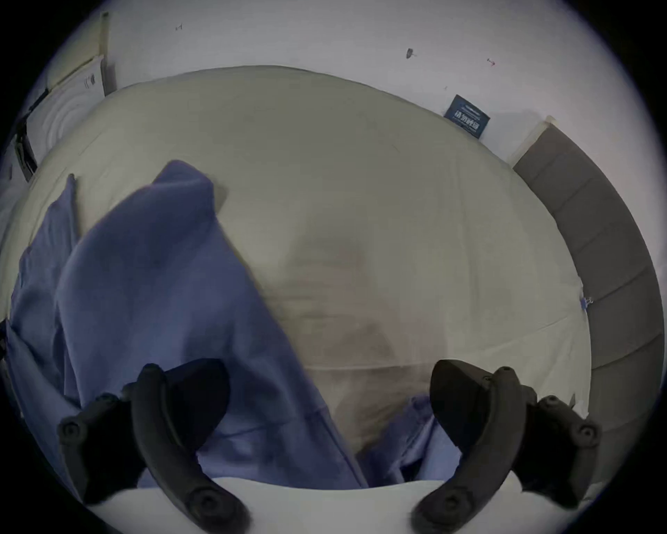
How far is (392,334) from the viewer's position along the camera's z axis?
0.374 ft

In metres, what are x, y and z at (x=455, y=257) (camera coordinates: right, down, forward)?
(0.110, -0.009, 0.157)

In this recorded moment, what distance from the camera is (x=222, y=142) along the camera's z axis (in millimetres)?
158

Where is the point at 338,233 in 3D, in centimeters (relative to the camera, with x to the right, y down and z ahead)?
(0.4, -2.4, 13.8)

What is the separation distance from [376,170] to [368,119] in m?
0.17

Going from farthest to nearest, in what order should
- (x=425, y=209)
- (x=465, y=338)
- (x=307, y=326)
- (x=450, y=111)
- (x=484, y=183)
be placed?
(x=450, y=111), (x=484, y=183), (x=425, y=209), (x=465, y=338), (x=307, y=326)

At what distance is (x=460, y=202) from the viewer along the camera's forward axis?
0.20 meters

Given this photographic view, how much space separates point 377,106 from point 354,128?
194 millimetres

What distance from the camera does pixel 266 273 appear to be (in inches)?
4.43

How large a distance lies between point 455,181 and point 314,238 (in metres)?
0.23

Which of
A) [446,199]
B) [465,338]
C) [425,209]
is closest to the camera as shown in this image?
[465,338]

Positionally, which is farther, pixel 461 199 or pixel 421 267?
pixel 461 199

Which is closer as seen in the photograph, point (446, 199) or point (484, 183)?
point (446, 199)

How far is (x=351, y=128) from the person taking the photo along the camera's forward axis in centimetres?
22.6

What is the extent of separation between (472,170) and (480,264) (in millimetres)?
241

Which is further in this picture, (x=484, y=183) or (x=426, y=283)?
(x=484, y=183)

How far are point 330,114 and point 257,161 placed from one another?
17.3cm

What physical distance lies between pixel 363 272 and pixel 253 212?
0.286 feet

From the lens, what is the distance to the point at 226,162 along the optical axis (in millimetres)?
145

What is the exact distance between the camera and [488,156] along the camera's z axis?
0.41 metres

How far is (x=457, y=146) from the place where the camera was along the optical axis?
0.34 m

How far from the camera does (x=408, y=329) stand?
117 mm

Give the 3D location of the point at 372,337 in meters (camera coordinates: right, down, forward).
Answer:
(0.023, 0.041, 0.111)
